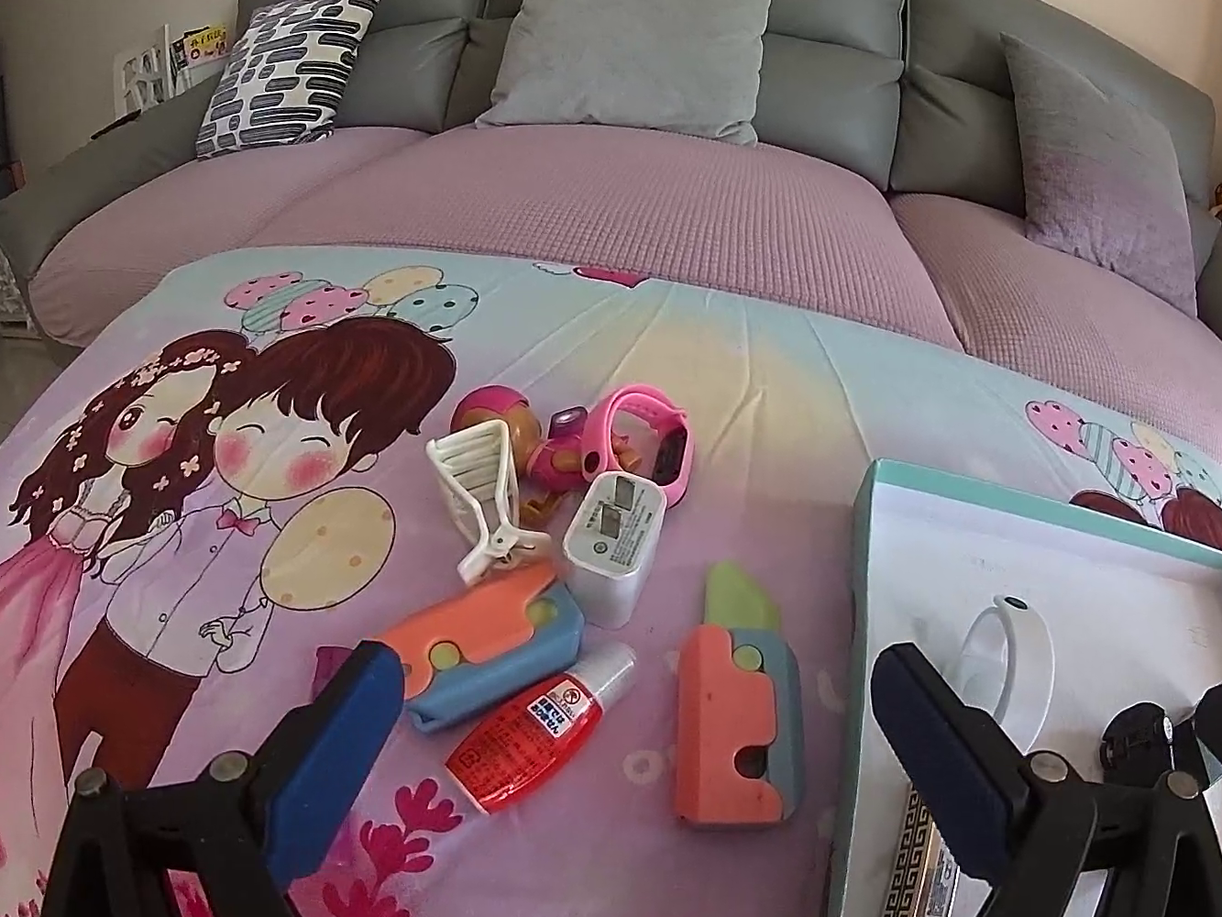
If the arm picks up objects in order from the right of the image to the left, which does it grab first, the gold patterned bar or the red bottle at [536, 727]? the gold patterned bar
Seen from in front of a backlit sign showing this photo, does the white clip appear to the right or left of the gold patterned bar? left
